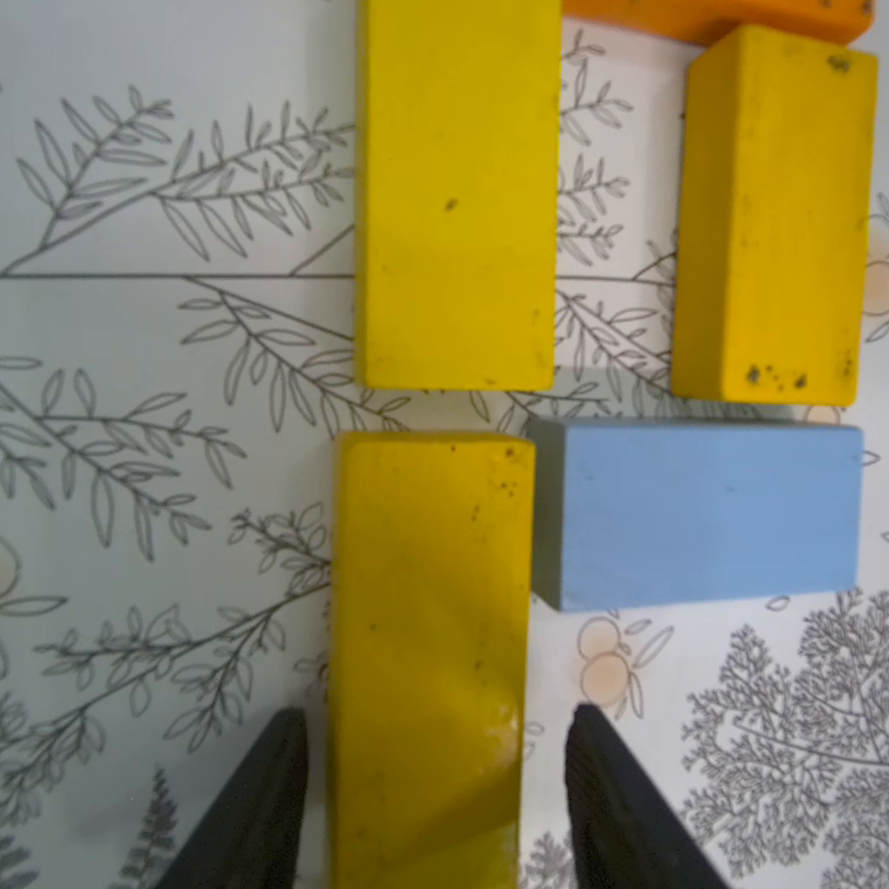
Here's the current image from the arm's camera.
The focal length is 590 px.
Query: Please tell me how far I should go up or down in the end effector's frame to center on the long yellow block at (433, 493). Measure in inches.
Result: up by 1.5 in
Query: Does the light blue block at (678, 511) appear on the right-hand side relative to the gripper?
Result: yes
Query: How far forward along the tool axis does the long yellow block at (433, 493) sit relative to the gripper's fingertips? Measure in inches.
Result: 0.3 in
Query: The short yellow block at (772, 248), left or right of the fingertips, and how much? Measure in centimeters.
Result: right by 5.8 cm
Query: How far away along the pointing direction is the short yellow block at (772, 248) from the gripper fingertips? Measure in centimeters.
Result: 3.8 cm
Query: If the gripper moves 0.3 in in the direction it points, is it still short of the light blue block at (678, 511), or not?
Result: yes
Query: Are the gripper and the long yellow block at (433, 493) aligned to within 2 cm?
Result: no
